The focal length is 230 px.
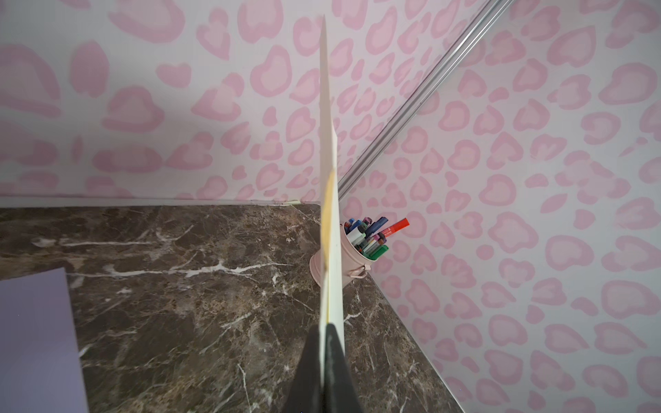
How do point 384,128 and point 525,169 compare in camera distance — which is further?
point 384,128

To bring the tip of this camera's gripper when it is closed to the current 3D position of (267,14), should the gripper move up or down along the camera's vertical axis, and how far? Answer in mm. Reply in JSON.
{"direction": "up", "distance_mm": 279}

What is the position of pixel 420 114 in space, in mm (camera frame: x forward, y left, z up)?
(638, -268, 235)

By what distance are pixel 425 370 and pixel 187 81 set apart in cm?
67.0

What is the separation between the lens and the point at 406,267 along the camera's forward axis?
66.7cm

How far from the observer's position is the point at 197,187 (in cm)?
42.9

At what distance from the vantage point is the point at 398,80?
54.5cm

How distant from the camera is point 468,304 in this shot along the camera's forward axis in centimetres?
58.1

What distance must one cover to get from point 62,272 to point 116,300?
56 mm

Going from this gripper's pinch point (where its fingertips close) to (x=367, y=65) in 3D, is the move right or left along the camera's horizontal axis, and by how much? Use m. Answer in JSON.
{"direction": "right", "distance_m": 0.087}

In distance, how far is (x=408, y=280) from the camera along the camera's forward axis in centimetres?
66.4

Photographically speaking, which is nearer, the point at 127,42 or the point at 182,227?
the point at 127,42

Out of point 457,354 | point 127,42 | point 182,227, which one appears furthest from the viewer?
point 457,354

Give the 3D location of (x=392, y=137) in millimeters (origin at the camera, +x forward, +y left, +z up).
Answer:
(672, -203, 186)

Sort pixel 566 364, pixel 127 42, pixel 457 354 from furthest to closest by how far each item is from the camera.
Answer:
pixel 457 354, pixel 566 364, pixel 127 42

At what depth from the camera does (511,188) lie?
531 mm

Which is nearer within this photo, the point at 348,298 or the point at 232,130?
the point at 232,130

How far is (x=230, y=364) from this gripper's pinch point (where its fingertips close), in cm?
25.5

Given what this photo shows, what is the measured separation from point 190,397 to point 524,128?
2.414 feet

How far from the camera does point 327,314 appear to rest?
9.0 cm

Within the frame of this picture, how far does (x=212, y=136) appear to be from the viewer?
374mm

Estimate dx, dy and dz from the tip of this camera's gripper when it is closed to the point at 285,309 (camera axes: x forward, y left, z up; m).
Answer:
(0.289, 0.063, -0.112)

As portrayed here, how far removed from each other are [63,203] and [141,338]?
0.19m

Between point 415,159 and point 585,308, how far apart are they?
45.7 cm

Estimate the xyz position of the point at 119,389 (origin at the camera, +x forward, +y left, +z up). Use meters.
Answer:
(0.214, 0.189, -0.160)

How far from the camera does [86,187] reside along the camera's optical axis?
0.31 m

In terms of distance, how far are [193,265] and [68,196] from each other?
18.1 centimetres
